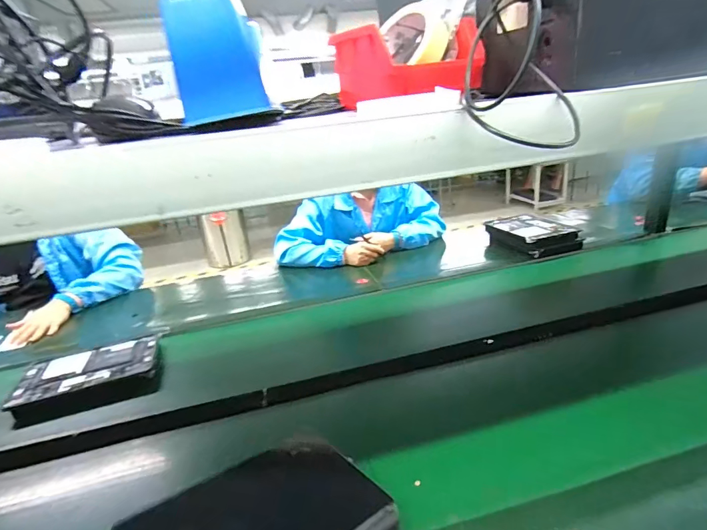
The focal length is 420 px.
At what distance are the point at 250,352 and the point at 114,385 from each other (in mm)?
270

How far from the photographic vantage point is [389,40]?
47.3cm

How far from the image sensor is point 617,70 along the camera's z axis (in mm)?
378

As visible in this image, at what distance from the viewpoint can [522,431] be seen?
615 mm

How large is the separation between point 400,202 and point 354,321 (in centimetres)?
58.4

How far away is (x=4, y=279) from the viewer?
130.8cm

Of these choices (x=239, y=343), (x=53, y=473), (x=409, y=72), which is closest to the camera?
(x=409, y=72)

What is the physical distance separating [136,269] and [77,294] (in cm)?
20.1

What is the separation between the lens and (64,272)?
133.1 centimetres

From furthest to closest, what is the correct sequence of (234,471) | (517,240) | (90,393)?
(517,240) → (90,393) → (234,471)

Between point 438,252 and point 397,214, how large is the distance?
0.19 metres

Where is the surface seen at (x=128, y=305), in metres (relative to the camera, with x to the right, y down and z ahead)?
(-0.660, 0.120, 1.227)

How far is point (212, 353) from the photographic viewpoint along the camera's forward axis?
0.92 m

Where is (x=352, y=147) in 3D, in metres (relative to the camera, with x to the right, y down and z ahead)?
(0.000, -0.081, 0.293)

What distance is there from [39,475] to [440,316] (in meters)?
0.87

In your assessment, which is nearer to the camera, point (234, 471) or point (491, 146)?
point (491, 146)

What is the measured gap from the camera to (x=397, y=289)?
3.522ft

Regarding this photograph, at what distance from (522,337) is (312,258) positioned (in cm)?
69.3

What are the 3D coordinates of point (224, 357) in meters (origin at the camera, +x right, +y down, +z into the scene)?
(-0.286, 0.208, 0.922)

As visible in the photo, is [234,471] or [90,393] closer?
[234,471]

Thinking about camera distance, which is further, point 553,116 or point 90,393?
point 90,393

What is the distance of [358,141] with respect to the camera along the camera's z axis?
293mm

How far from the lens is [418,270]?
4.719 ft
